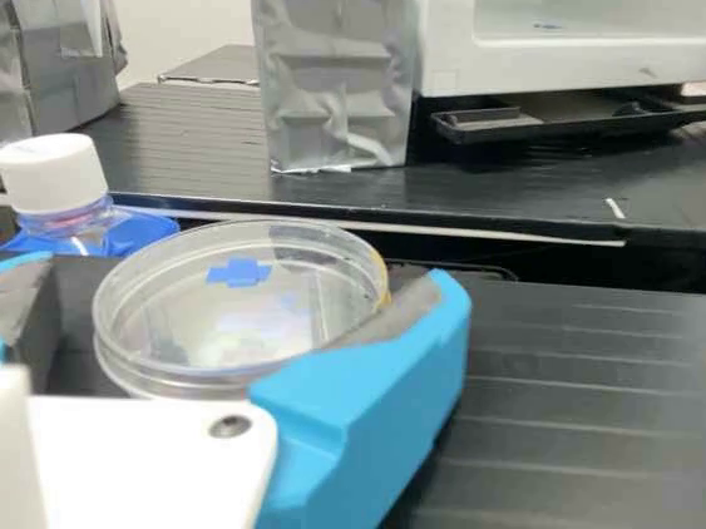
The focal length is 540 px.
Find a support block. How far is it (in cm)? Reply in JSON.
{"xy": [331, 67], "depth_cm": 32.3}
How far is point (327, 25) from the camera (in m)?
0.312
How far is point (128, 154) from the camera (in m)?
0.366
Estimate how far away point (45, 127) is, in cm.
37.7
